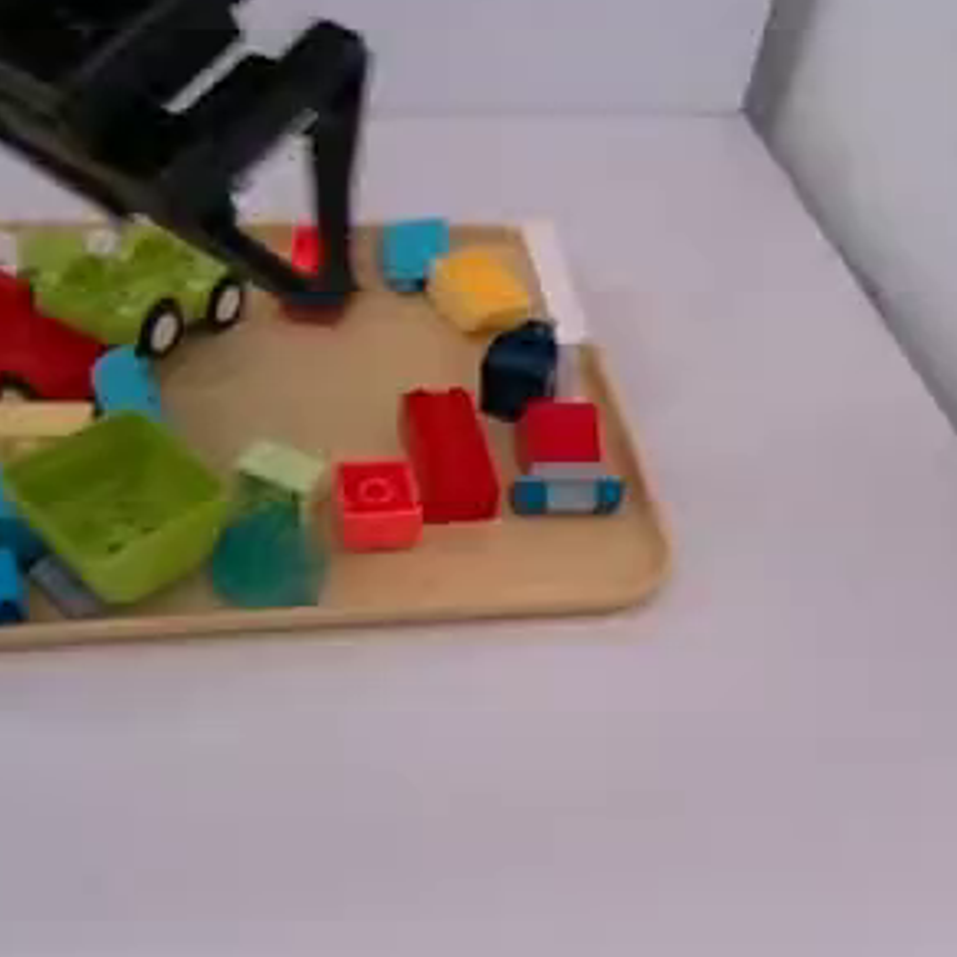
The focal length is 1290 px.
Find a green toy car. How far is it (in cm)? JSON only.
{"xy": [142, 286], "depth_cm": 56.6}
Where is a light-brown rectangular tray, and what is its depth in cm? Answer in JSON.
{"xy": [299, 385], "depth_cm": 59.6}
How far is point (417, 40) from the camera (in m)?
0.75
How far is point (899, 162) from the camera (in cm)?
72.1
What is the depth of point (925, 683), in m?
0.53
